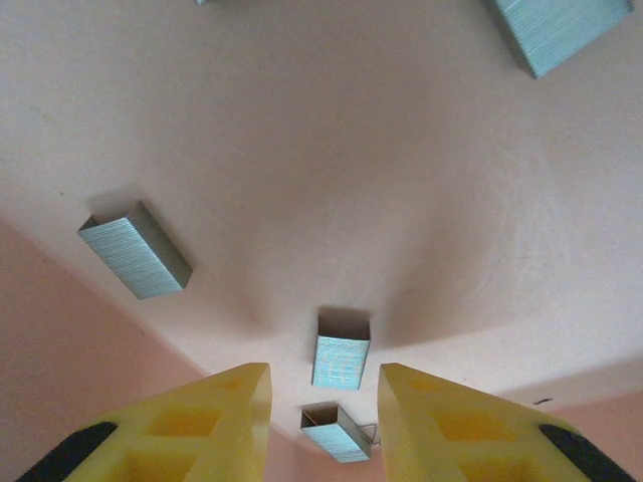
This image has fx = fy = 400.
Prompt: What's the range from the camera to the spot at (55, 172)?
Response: 0.073 m

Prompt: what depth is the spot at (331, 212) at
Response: 0.075 m

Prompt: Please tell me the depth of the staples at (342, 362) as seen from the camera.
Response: 0.096 m

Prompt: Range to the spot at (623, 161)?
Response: 0.065 m

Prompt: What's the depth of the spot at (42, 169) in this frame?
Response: 0.073 m

